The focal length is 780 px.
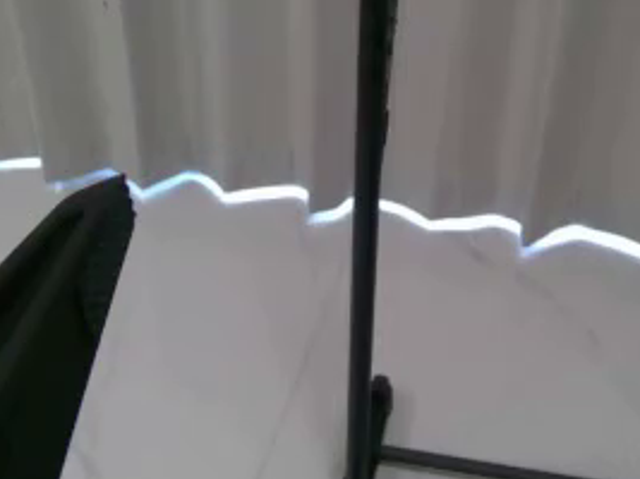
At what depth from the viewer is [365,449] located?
2.973 ft

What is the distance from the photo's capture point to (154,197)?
1.500 m

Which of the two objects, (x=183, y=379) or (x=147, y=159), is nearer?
(x=183, y=379)

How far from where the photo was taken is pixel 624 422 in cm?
107.4

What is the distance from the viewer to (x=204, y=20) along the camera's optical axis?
1353mm

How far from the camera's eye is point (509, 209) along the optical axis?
1.416 m

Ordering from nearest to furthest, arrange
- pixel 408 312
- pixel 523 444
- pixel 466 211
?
pixel 523 444 → pixel 408 312 → pixel 466 211

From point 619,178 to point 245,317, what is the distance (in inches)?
27.28

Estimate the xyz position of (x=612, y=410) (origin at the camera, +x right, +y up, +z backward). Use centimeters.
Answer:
(41.6, -24.4, -109.2)

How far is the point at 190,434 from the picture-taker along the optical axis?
104.7 centimetres

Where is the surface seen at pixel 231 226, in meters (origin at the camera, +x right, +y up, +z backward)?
(-0.159, 0.024, -1.447)

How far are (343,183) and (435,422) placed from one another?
20.82 inches

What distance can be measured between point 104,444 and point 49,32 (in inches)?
30.60

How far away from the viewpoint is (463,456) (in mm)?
1024

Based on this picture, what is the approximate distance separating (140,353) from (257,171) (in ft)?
1.527

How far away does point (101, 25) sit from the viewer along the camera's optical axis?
1.398m

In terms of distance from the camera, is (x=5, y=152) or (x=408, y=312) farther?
(x=5, y=152)

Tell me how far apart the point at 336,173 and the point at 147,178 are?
0.373 metres

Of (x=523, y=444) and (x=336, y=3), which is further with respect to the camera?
(x=336, y=3)

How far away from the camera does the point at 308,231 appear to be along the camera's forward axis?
1433 mm

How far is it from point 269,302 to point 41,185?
0.558m

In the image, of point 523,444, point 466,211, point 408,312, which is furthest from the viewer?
point 466,211

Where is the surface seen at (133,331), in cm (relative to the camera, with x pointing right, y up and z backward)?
(-28.2, -14.0, -121.3)
